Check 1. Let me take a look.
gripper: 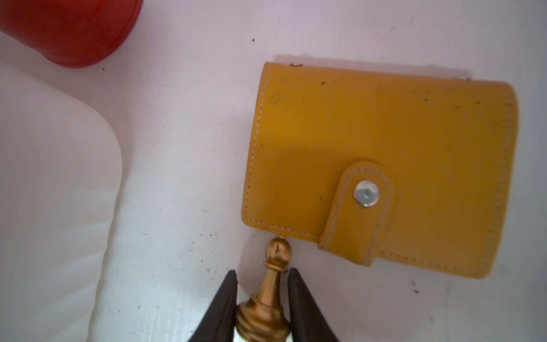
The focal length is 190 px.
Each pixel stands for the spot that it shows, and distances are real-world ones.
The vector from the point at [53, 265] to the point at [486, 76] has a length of 22.0 centimeters.
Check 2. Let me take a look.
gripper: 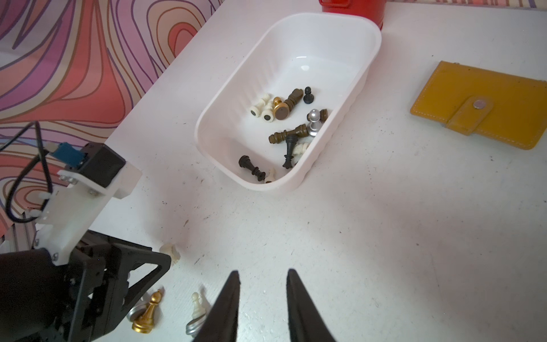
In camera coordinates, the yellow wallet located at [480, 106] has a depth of 20.2 centimeters.
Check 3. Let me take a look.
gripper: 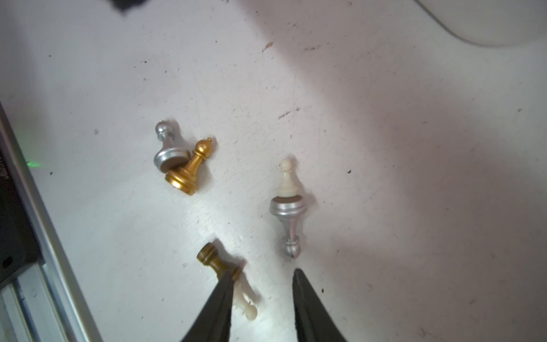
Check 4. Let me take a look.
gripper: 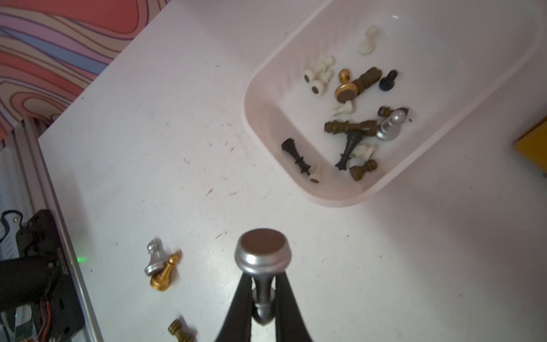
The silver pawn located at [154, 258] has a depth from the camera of 25.2 centimeters.
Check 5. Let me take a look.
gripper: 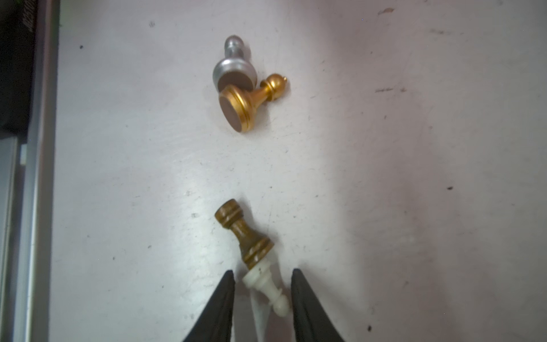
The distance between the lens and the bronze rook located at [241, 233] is 9.4 centimeters.
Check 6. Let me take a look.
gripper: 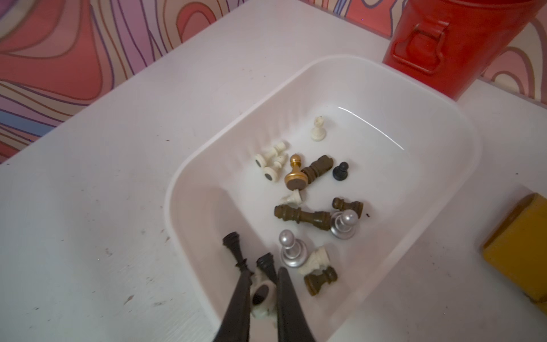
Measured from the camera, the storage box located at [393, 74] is 18.9 centimeters away.
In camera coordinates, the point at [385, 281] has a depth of 17.1 centimeters.
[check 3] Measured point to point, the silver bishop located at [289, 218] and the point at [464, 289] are 12.1 centimeters apart.
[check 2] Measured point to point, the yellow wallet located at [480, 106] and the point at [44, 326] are 43.2 centimeters apart.
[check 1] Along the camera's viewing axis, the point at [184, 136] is 11.4 centimeters out.
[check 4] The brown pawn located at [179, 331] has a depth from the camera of 23.2 centimeters.
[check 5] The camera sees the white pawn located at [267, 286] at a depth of 8.9 centimeters.
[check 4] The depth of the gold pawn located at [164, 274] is 24.4 centimeters.
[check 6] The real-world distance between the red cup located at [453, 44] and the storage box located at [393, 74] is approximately 4.5 centimeters.
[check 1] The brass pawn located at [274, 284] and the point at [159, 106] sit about 11.4 centimeters from each other.
